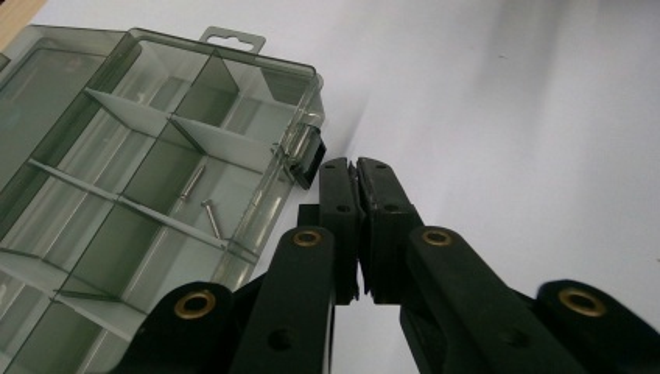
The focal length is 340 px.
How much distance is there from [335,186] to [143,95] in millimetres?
204

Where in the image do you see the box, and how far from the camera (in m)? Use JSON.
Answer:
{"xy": [148, 164], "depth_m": 0.171}

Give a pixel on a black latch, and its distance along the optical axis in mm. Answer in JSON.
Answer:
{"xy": [308, 158], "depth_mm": 174}

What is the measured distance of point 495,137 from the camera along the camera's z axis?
7.49 inches

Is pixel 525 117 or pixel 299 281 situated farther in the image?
pixel 525 117

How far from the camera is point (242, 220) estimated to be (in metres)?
0.146

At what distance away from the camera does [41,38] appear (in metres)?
0.270

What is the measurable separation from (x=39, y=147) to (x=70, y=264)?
0.068m

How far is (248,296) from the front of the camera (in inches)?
2.70

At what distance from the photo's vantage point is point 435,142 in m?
0.194

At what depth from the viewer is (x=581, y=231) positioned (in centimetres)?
16.5

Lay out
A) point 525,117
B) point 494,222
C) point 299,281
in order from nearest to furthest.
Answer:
1. point 299,281
2. point 494,222
3. point 525,117

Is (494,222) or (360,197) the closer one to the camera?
(360,197)

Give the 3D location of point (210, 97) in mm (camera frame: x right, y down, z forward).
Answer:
(-70, -53, 200)

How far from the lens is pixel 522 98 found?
0.648 ft

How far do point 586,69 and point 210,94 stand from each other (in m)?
0.223

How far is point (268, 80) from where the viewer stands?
198 millimetres

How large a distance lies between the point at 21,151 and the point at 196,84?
0.505 ft

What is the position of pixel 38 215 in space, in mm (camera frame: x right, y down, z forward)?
(-184, 18, 211)
